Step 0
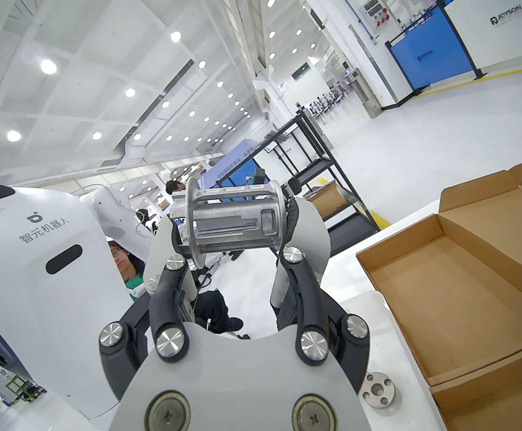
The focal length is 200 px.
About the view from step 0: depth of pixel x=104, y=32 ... 233 centimeters
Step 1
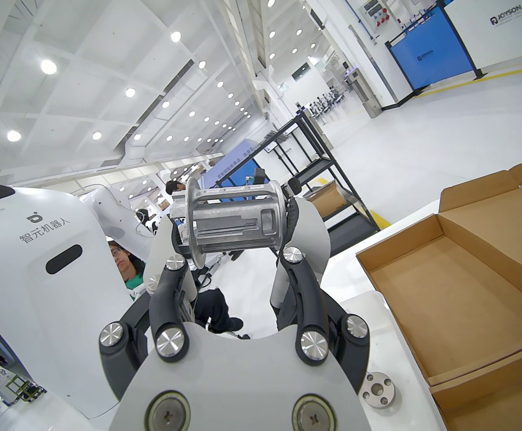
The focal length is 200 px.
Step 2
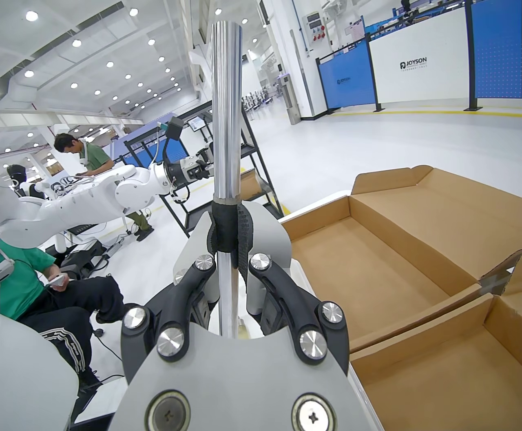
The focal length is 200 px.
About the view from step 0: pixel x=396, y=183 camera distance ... 182 centimeters
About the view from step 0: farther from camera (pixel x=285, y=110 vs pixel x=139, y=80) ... Pixel x=285, y=110
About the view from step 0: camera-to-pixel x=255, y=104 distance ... 552 centimeters
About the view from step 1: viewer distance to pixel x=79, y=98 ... 289 centimeters
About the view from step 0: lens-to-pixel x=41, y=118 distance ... 267 centimeters
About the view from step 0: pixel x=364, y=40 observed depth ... 323 centimeters
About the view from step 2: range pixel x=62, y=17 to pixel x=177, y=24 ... 228 centimeters
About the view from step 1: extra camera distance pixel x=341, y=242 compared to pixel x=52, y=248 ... 113 centimeters
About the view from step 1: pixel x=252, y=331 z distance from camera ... 167 centimeters
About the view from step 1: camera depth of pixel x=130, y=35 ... 261 centimeters
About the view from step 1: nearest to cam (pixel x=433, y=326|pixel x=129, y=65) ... Pixel x=433, y=326
